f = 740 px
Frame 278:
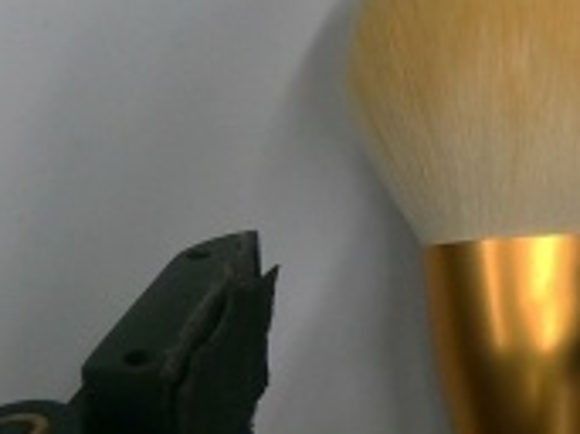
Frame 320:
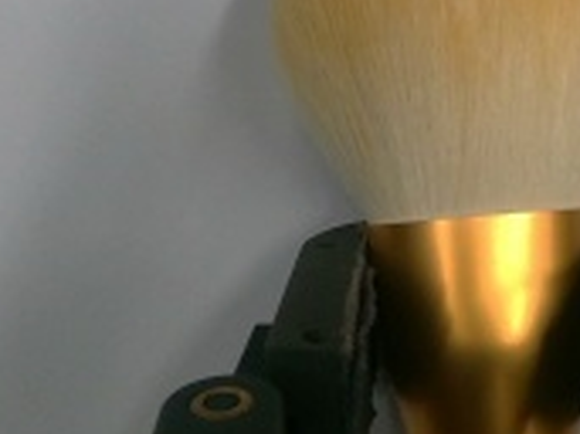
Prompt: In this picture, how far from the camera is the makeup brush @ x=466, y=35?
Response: 69 mm

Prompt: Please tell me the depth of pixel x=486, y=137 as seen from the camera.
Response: 73 mm

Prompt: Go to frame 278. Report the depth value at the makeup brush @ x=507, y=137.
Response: 97 mm

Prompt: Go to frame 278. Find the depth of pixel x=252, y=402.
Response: 93 mm

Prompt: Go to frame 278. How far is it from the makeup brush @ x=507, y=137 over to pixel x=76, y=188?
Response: 79 mm

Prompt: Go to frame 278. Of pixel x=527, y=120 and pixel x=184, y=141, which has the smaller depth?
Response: Pixel x=527, y=120

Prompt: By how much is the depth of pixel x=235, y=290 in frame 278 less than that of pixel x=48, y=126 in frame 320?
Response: 35 mm

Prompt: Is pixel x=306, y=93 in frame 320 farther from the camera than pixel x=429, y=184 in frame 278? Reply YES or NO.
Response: NO

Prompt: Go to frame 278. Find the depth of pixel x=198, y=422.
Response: 73 mm

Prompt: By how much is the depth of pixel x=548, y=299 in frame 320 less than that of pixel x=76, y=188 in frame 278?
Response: 63 mm

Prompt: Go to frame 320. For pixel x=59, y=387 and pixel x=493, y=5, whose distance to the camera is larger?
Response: Pixel x=59, y=387

